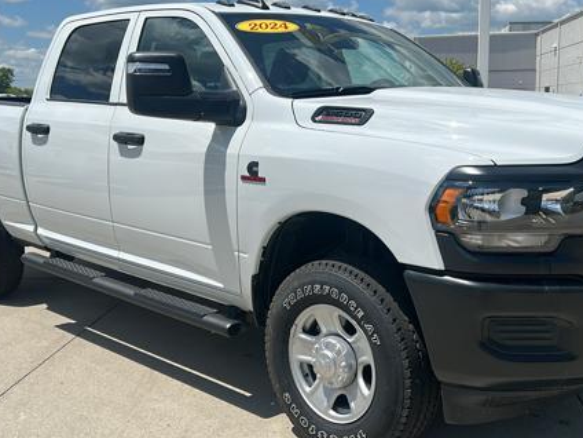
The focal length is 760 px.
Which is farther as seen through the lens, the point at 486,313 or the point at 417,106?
the point at 417,106

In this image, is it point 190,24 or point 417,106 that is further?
point 190,24

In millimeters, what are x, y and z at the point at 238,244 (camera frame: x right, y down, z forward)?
(-255, 123, 3683)

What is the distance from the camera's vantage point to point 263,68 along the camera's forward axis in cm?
378

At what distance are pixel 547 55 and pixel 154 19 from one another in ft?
195

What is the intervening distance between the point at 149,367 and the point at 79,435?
98 cm

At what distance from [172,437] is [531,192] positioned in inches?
83.9

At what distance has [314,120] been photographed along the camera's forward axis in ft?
11.0

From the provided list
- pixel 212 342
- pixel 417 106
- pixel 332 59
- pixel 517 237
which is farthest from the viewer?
pixel 212 342

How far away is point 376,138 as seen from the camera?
3.06 metres

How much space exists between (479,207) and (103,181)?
8.16ft

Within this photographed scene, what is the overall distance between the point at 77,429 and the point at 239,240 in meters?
1.26

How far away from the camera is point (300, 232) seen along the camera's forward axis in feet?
11.9

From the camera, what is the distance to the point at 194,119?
3705 mm

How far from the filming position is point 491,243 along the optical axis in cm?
269

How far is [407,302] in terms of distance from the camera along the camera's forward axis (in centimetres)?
308

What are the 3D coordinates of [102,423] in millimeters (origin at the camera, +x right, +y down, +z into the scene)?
(-957, 1036, 3887)

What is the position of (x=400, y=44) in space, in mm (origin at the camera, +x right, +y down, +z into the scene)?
(698, -1111, 4795)

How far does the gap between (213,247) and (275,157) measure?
67 centimetres

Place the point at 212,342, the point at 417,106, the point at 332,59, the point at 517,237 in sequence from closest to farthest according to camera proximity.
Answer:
the point at 517,237
the point at 417,106
the point at 332,59
the point at 212,342

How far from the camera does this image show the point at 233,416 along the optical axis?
3.96m

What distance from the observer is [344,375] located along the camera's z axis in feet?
10.8

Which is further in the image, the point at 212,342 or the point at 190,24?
the point at 212,342
